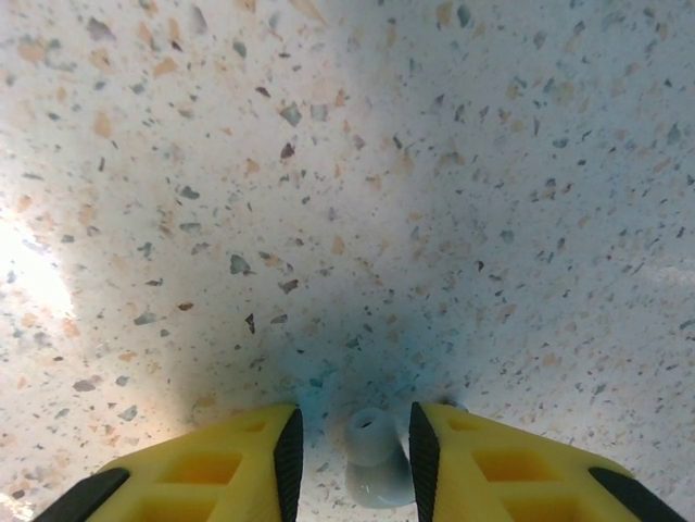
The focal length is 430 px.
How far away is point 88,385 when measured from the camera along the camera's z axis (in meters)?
0.074

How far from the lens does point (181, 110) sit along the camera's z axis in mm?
61

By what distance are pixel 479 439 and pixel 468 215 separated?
4.1 cm

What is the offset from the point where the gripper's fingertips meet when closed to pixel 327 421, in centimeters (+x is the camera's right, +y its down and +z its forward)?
(-0.6, 0.0, 0.2)

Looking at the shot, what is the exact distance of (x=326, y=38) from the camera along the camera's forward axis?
6.2 centimetres

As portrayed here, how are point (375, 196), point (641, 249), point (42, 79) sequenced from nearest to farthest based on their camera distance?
point (42, 79) < point (375, 196) < point (641, 249)

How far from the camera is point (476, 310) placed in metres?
0.095

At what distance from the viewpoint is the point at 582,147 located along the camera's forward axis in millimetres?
85

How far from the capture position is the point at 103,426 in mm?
78

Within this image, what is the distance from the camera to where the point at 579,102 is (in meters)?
0.080

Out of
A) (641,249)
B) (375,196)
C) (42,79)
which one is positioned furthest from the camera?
(641,249)

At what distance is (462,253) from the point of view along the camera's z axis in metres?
0.087

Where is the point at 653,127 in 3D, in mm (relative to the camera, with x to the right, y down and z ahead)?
(64, -29, 88)

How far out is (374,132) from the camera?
0.232 ft

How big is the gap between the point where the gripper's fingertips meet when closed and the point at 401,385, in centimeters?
1.3

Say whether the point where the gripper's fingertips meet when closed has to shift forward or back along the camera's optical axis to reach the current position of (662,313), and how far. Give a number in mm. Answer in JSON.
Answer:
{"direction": "forward", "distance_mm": 24}

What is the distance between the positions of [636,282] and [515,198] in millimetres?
50

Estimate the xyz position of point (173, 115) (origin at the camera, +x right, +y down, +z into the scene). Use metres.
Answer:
(-0.025, -0.021, 0.061)

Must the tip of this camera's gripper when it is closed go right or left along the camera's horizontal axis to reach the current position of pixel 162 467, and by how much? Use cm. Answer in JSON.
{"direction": "left", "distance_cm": 3.0}

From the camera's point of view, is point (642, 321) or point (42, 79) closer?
point (42, 79)

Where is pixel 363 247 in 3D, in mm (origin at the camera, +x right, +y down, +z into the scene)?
(3, -3, 79)

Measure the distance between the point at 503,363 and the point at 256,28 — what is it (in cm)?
9.0

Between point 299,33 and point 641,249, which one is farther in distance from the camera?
point 641,249

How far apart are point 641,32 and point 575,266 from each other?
0.048 meters

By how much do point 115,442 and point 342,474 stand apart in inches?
2.05
